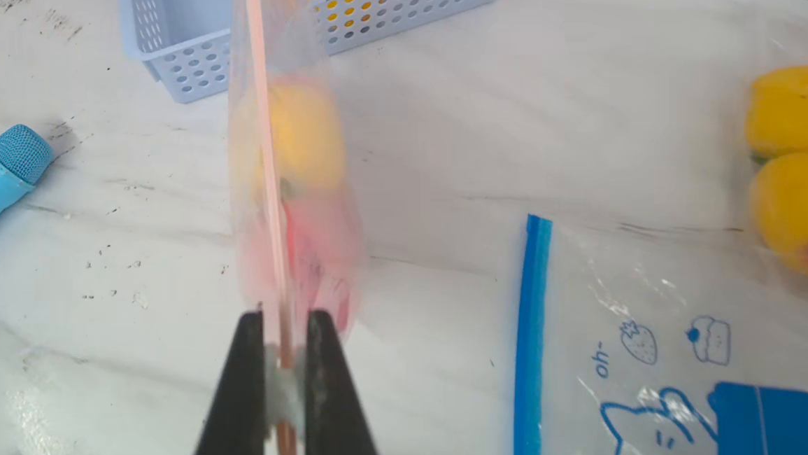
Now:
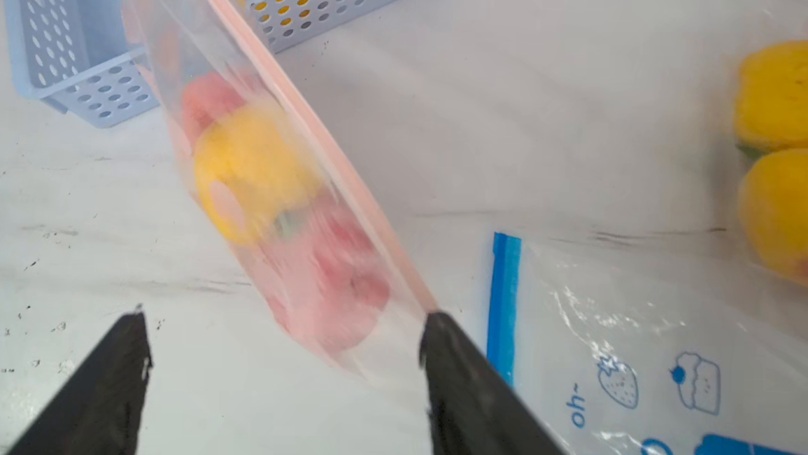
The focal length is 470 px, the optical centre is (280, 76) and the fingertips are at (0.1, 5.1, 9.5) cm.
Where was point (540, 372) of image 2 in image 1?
[567, 332]
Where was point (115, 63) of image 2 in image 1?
[207, 39]
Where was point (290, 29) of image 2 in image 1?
[351, 31]
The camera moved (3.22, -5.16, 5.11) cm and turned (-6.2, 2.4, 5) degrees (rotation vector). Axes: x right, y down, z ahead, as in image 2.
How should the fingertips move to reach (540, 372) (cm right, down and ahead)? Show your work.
In image 1: (567, 332)
Lens distortion: small
With the camera's turn undone = (567, 332) rotated by (6.2, -2.4, -5) degrees = (545, 242)
Disparity in y = 242 - 372 = -130 px
Pixels from centre = 242 - 76 = 166 px
Depth = (focal length * move down - pixels from centre * move ahead) / disparity = (470 * (-5.16) - 166 * 5.11) / (-130) = (-2425.2 - 848.26) / (-130) = -3273.46 / (-130) = 25.2 cm
Right of the camera ~ 14.0 cm
Down from the camera ~ 14.8 cm
From the fingertips = (right, down, depth) - fingertips = (14.0, 14.8, 25.2) - (0.1, 5.1, 9.5) = (13.9, 9.7, 15.7) cm
Would the fingertips close on that exact spot? no
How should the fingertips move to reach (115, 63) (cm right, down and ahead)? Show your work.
In image 1: (207, 39)
Lens distortion: small
With the camera's turn undone = (207, 39) rotated by (6.2, -2.4, -5) degrees = (180, -6)
Disparity in y = -6 - 63 = -69 px
Pixels from centre = -6 - 76 = -82 px
Depth = (focal length * move down - pixels from centre * move ahead) / disparity = (470 * (-5.16) - (-82) * 5.11) / (-69) = (-2425.2 - (-419.02)) / (-69) = -2006.18 / (-69) = 29.1 cm
Right of the camera = (x - centre x) * depth / focal length = (115 - 280) * 29.1 / 470 = -10.2 cm
Down from the camera = (y - centre y) * depth / focal length = (63 - 76) * 29.1 / 470 = -0.8 cm
From the fingertips = (right, down, depth) - fingertips = (-10.2, -0.8, 29.1) - (0.1, 5.1, 9.5) = (-10.3, -5.9, 19.6) cm
Would the fingertips close on that exact spot? no
